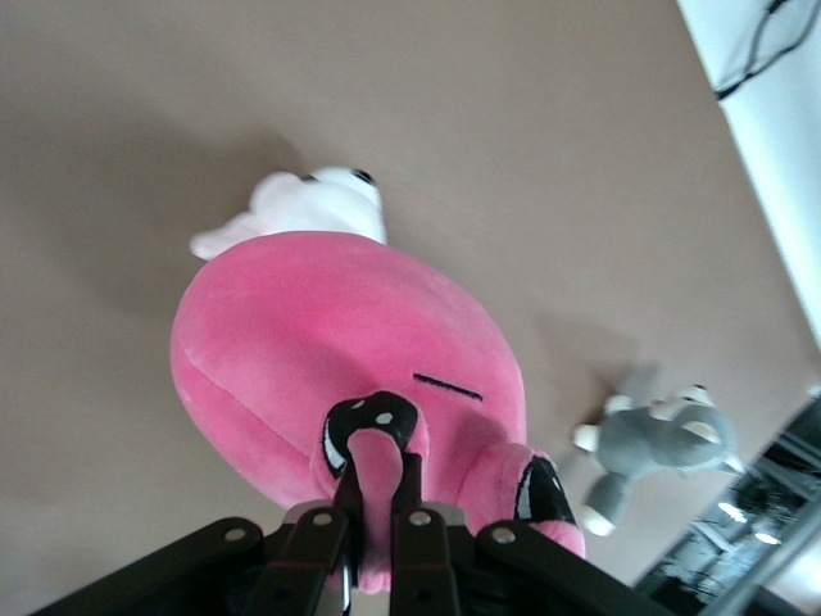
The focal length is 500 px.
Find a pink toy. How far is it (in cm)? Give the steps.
Pixel: (309, 333)
Endpoints: (234, 466), (515, 360)
Size in pixels = √((515 - 234)² + (466 - 360)²) = 300 px
Physical size ≈ 12.8 cm
Distance from the camera = focal length × physical size / size in pixels = 500 × 12.8 / 300 = 21.3 cm
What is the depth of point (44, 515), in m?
0.50
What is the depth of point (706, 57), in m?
0.59
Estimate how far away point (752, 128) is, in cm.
66.8
